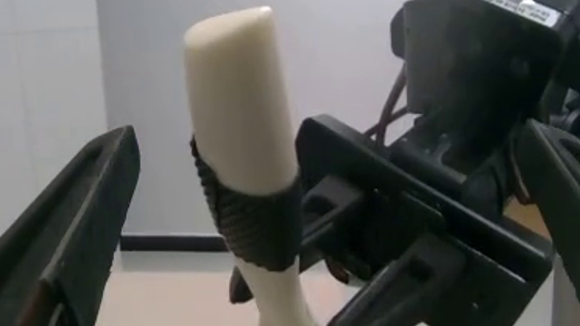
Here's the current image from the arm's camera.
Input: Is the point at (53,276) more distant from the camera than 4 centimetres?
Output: yep
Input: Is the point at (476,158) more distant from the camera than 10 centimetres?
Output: yep
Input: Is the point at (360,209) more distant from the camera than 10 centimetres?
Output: yep
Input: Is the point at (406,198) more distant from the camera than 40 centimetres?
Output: nope
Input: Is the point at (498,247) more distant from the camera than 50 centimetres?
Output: nope
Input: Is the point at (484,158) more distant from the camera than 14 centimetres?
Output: yep
